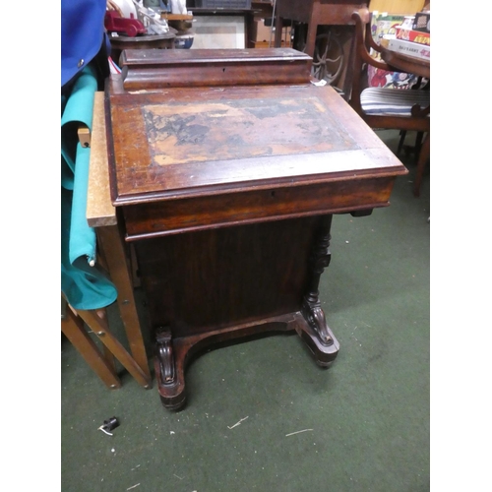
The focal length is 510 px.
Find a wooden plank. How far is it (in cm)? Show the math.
Position in the image: (99, 171)
Edges: (97, 92), (99, 225)
Span in the image = √((99 - 97)² + (225 - 92)²) = 133 px
Physical span ≈ 26.1 cm
Depth = focal length × physical span / span in the image = 510 × 26.1 / 133 = 100.1 cm
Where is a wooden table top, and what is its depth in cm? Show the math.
Position in the image: (236, 140)
Edges: (112, 143), (378, 140)
Span in the image = √((378 - 112)² + (143 - 140)²) = 266 px
Physical span ≈ 53.5 cm
Depth = focal length × physical span / span in the image = 510 × 53.5 / 266 = 102.6 cm
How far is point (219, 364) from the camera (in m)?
1.47
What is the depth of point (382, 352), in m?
1.53
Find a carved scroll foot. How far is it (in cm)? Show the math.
Position in the image: (168, 371)
Edges: (161, 329), (175, 409)
Span in the image = √((175 - 161)² + (409 - 329)²) = 81 px
Physical span ≈ 21.0 cm
Depth = focal length × physical span / span in the image = 510 × 21.0 / 81 = 132.2 cm
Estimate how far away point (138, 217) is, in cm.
92.8
